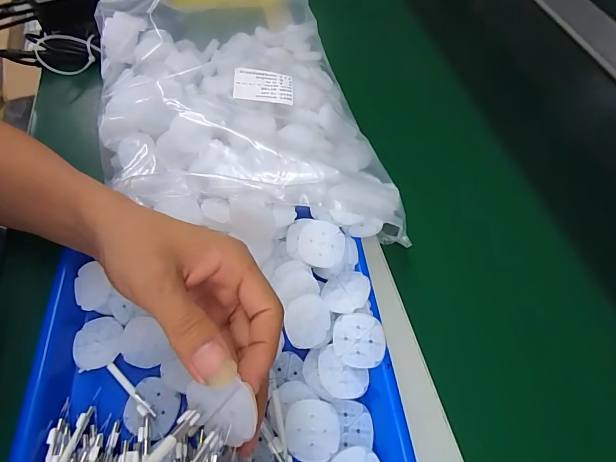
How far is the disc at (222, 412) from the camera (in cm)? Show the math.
Opposite edges: (187, 408), (257, 408)
Real size ≈ 3.3 cm
Size in the image = 257 - 187 = 70 px
Focal length ≈ 370 px
Depth = focal length × real size / size in the image = 370 × 3.3 / 70 = 17.4 cm
